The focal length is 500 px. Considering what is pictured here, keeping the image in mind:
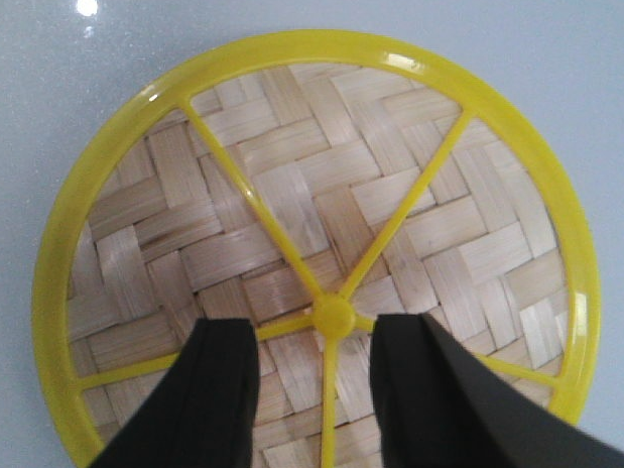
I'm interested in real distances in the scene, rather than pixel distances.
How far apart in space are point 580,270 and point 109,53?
21.6 cm

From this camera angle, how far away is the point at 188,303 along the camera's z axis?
0.179m

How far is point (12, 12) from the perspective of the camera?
0.688 ft

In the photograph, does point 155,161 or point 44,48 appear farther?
point 44,48

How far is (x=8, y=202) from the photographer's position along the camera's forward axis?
208 millimetres

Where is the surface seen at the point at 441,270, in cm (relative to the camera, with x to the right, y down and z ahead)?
(4.8, 1.4, 18.5)

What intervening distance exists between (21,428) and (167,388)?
160mm

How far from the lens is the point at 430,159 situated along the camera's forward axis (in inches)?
7.55

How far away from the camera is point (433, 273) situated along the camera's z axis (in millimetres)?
184

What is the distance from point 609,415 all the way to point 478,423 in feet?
0.625

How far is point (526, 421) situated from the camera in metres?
0.075

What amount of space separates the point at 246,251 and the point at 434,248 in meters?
0.070

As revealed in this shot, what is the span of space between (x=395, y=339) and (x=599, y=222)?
167 mm

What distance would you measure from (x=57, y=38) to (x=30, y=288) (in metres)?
0.107

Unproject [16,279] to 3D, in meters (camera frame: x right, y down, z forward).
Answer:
(-0.123, 0.019, 0.207)

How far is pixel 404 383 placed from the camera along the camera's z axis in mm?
92

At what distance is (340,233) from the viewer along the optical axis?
179mm

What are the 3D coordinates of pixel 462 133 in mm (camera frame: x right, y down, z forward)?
(60, -40, 198)

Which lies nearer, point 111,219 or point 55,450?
point 111,219

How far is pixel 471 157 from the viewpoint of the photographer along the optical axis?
0.645 feet
